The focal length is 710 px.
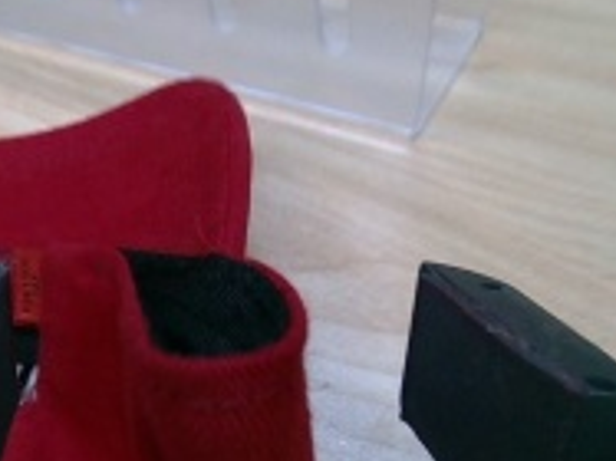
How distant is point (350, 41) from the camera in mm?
226

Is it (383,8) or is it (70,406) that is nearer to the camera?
(70,406)

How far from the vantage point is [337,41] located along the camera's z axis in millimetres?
228

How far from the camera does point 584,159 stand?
238 millimetres

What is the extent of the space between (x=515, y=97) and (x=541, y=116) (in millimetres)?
12

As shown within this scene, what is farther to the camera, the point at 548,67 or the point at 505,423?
the point at 548,67

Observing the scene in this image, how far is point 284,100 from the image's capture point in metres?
0.254

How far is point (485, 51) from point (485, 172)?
2.47 inches

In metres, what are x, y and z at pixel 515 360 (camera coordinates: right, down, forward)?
(0.022, 0.014, 0.083)

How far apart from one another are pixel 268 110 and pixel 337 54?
0.036 metres

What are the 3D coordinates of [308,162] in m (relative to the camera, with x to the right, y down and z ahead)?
(-0.001, -0.021, 0.238)

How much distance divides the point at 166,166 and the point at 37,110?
75mm

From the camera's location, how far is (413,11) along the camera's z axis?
21.1 centimetres

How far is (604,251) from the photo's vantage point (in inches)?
8.40

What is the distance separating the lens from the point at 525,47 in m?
0.276

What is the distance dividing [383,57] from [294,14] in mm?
30

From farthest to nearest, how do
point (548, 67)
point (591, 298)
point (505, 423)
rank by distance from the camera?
point (548, 67) → point (591, 298) → point (505, 423)

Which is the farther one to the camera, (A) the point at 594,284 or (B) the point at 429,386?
(A) the point at 594,284

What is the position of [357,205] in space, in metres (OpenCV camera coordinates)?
(0.014, -0.007, 0.225)

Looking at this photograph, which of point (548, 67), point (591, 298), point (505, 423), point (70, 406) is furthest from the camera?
point (548, 67)

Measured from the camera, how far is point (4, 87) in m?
0.270

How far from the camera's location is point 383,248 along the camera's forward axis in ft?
0.700

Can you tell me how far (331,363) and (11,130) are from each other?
15.1 cm
